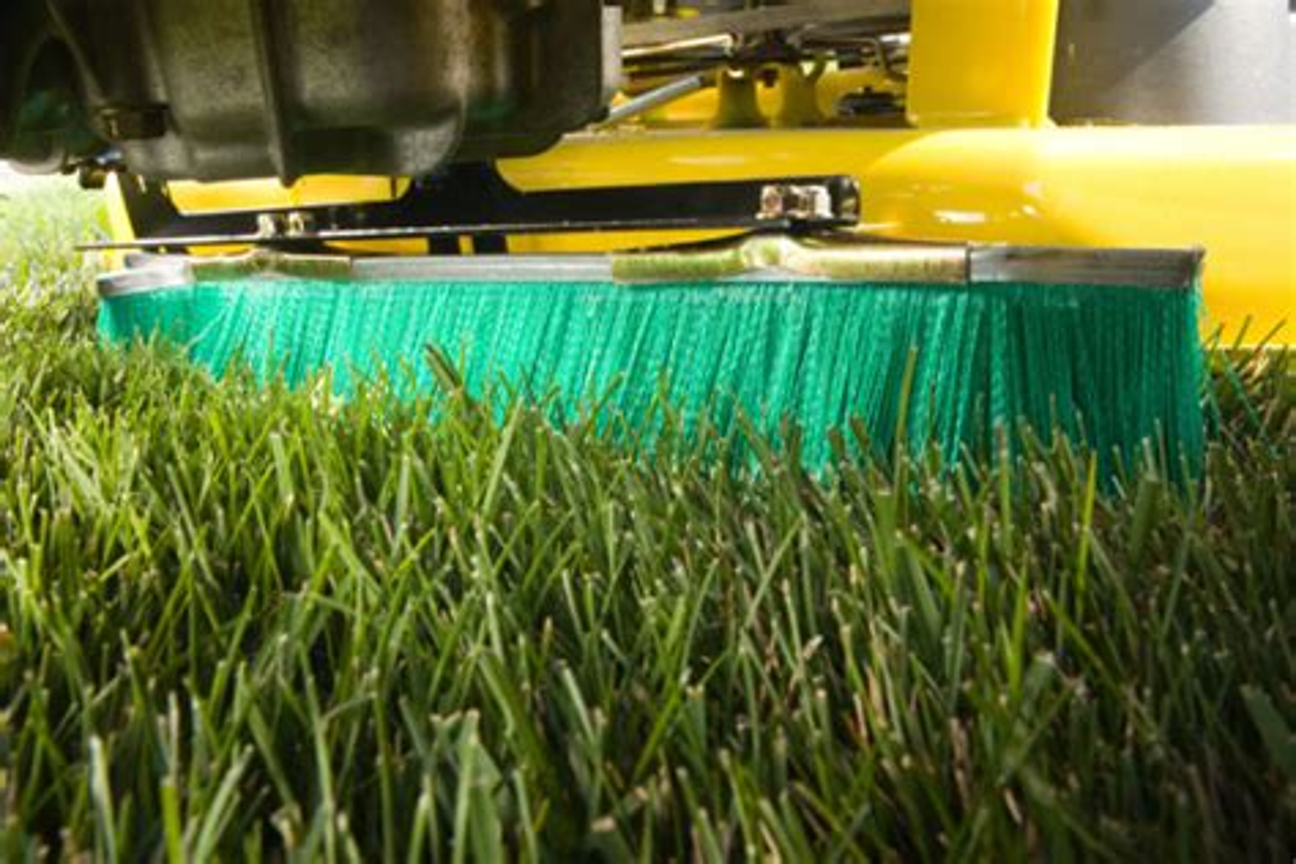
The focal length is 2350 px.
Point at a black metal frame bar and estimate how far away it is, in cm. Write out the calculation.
Pixel: (479, 214)
Edge pixels: (86, 247), (857, 203)
Span in pixels = √((857 - 86)² + (247 - 203)²) = 772 px
Physical span ≈ 39.4 cm
Depth = focal length × physical span / span in pixels = 2350 × 39.4 / 772 = 119.9 cm
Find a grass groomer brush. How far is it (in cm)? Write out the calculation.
Pixel: (734, 337)
Edge pixels: (102, 304), (1201, 362)
Span in pixels = √((1201 - 102)² + (362 - 304)²) = 1101 px
Physical span ≈ 49.9 cm
Depth = focal length × physical span / span in pixels = 2350 × 49.9 / 1101 = 106.5 cm
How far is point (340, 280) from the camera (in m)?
1.21
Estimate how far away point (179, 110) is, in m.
0.99
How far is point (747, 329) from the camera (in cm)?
107.5
